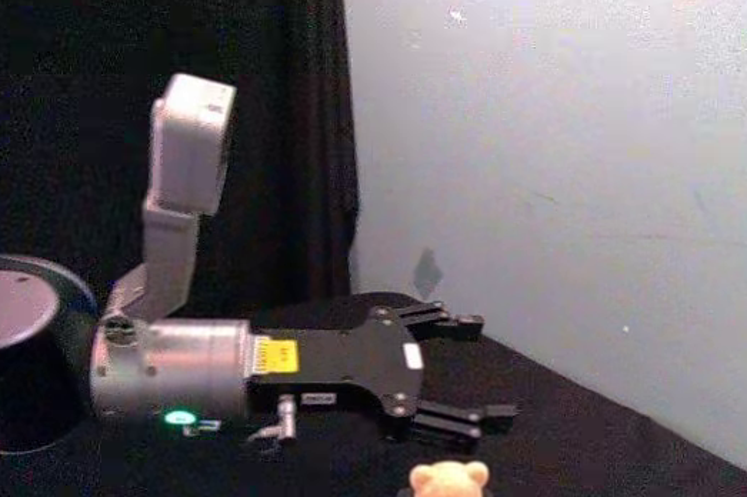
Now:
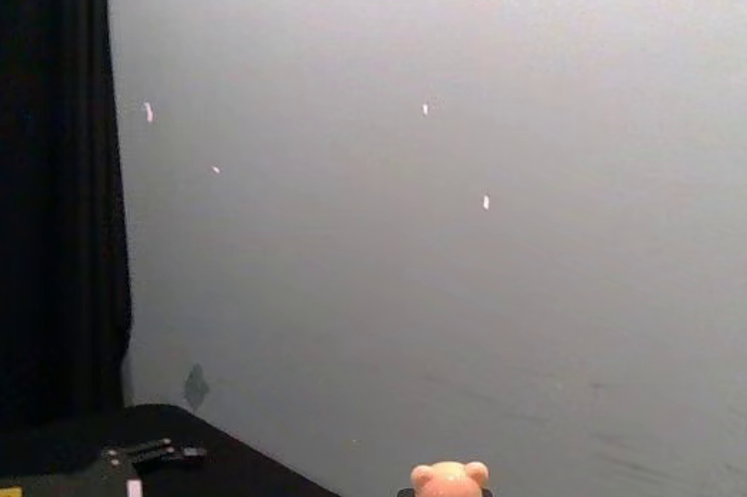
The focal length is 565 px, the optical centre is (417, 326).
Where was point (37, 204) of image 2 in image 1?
[271, 86]
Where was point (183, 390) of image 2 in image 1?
[413, 276]
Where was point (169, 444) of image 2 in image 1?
[441, 309]
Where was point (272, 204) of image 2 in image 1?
[526, 45]
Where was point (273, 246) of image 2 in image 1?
[526, 98]
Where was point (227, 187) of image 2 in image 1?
[469, 35]
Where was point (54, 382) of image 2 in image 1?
[290, 269]
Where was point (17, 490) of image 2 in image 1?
[292, 343]
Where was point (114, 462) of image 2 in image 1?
[387, 322]
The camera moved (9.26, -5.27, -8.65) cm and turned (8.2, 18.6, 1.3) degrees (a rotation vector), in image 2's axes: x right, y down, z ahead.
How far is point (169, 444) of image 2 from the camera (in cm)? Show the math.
In image 1: (441, 309)
Lens distortion: small
Corrected for the turn = (441, 309) rotated by (-8.2, -18.6, -1.3) degrees = (253, 393)
Disparity in x = 253 - 169 = 84 px
Pixels from centre = 253 - 417 = -164 px
Depth = (focal length * move right - pixels from centre * move ahead) / disparity = (565 * 9.26 - (-164) * (-8.65)) / 84 = (5231.9 - 1418.6) / 84 = 3813.3 / 84 = 45.4 cm
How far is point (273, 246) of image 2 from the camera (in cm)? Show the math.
In image 1: (526, 98)
Lens distortion: small
Corrected for the turn = (526, 98) rotated by (-8.2, -18.6, -1.3) degrees = (336, 189)
Disparity in x = 336 - 273 = 63 px
Pixels from centre = 336 - 417 = -81 px
Depth = (focal length * move right - pixels from centre * move ahead) / disparity = (565 * 9.26 - (-81) * (-8.65)) / 63 = (5231.9 - 700.65) / 63 = 4531.25 / 63 = 71.9 cm
